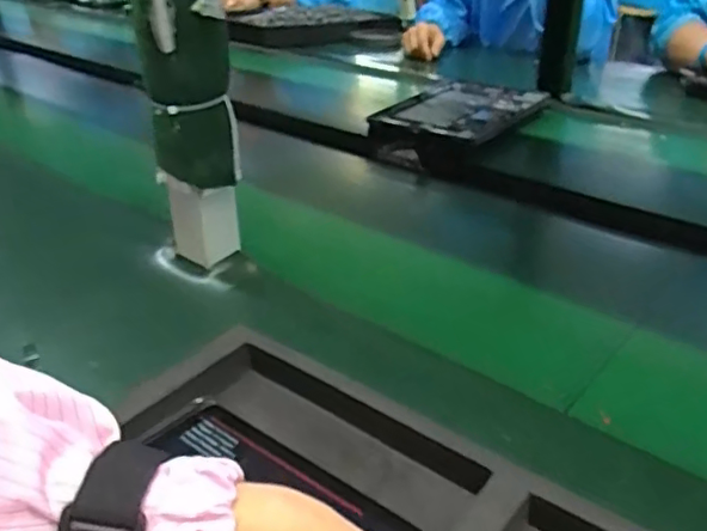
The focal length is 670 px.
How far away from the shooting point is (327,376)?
0.42m

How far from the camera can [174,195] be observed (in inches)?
21.89

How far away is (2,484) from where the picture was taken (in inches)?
8.56

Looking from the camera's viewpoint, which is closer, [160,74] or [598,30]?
[160,74]

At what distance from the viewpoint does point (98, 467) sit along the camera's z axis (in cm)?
23.3

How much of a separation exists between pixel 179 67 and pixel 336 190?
1.191ft

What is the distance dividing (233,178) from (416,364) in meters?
0.21

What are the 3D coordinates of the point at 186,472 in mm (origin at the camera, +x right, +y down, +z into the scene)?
(-58, 72, 234)

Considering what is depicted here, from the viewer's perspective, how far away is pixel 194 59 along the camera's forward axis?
497mm

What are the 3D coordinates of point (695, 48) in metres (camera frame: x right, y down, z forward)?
(0.594, -0.376, 1.165)

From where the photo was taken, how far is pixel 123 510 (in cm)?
22.3

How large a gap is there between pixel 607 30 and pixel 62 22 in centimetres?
133.9

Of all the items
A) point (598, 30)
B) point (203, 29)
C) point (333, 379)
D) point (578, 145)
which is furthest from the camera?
point (598, 30)

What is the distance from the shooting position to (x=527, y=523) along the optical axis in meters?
0.34

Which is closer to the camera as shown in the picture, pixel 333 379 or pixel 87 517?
pixel 87 517

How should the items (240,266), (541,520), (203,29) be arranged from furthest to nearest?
(240,266)
(203,29)
(541,520)

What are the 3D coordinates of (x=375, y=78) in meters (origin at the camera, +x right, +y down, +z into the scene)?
(0.043, -0.360, 1.292)

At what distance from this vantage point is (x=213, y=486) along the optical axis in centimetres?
23.2

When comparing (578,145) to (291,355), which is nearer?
(291,355)

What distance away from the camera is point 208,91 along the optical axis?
0.51 meters

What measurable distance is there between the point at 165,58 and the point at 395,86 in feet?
2.83

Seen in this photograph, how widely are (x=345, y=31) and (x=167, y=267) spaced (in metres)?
1.01

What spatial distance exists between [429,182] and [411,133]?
93 millimetres
